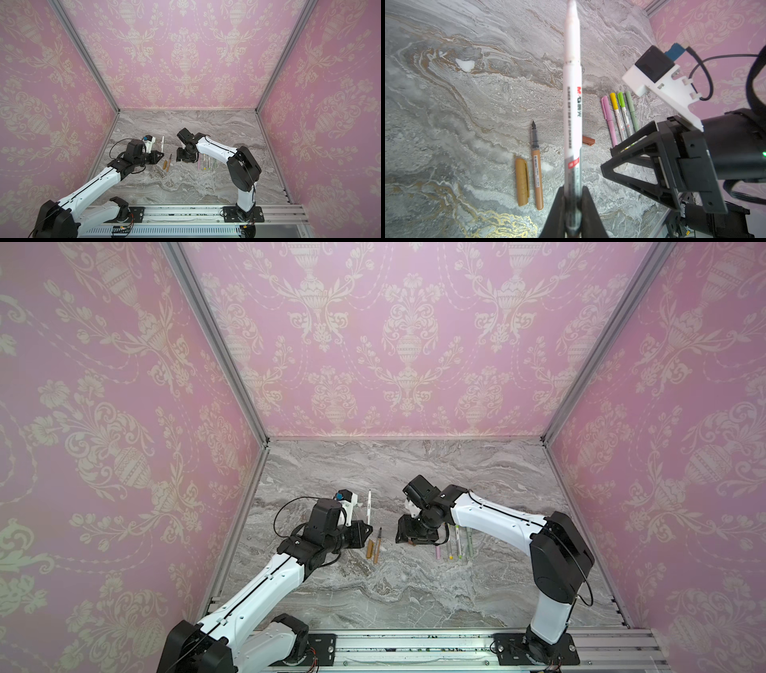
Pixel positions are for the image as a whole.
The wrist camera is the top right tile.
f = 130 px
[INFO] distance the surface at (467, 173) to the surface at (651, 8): 35.5 inches.
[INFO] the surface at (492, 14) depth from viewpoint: 8.9 inches.
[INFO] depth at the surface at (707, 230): 13.5 inches.
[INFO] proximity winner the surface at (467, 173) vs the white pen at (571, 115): The white pen at (571, 115).
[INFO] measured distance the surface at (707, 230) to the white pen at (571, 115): 20.4 inches.
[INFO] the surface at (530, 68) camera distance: 9.6 inches.
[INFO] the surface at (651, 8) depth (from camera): 25.7 inches.
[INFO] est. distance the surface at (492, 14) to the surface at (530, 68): 4.0 inches.
